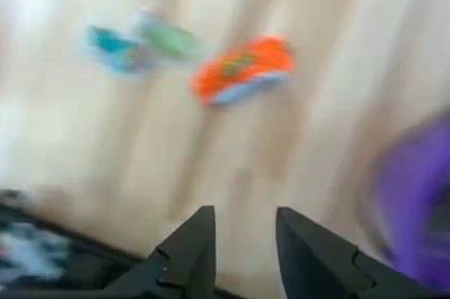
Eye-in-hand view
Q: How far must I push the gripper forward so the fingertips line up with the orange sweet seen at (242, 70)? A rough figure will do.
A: 18 cm from the fingertips.
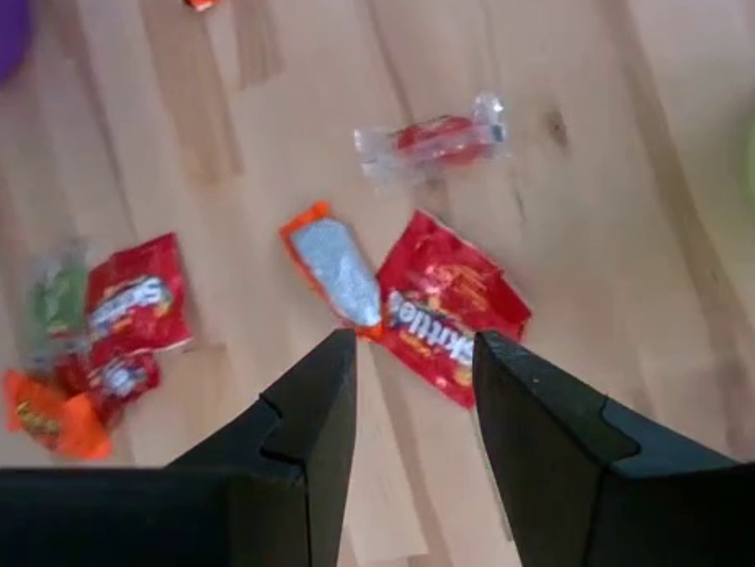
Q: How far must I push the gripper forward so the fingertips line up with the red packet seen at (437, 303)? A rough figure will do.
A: 16 cm from the fingertips.
